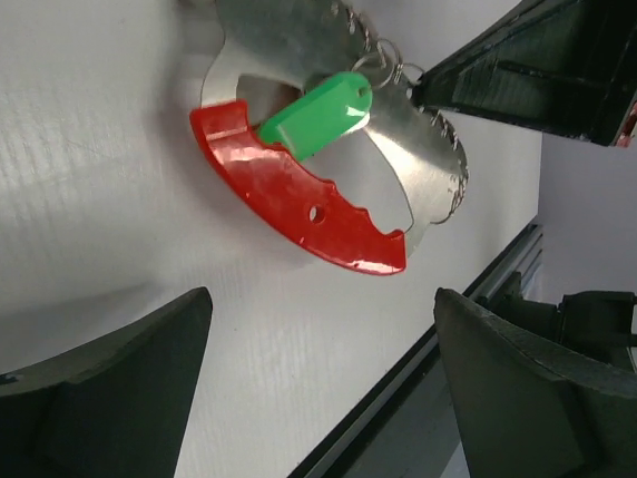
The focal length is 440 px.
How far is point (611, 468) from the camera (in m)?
0.060
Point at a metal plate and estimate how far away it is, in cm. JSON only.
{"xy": [288, 29], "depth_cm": 14.9}
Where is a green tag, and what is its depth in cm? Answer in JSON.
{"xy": [319, 114], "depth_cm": 15.9}
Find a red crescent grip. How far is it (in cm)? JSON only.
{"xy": [288, 192], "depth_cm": 15.9}
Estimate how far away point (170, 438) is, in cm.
11.3
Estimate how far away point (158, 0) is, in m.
0.138
